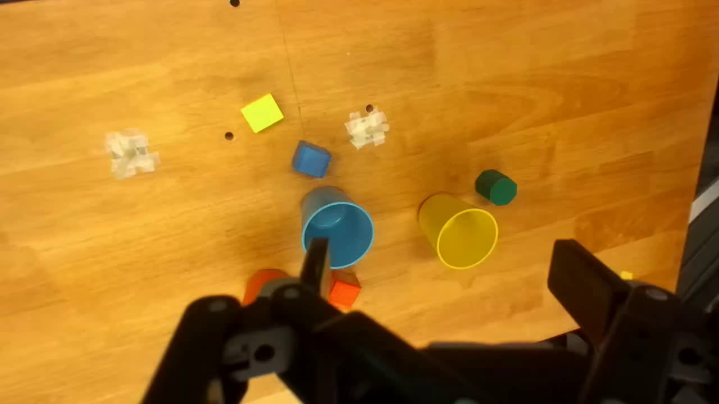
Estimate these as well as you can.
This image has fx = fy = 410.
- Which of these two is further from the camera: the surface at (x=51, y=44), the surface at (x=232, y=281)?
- I'd go with the surface at (x=232, y=281).
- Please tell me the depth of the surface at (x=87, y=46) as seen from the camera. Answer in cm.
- It's 38.8 cm away.
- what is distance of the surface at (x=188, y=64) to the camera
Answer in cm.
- The camera is 41.5 cm from the surface at (x=188, y=64).
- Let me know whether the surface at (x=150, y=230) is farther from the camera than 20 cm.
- yes
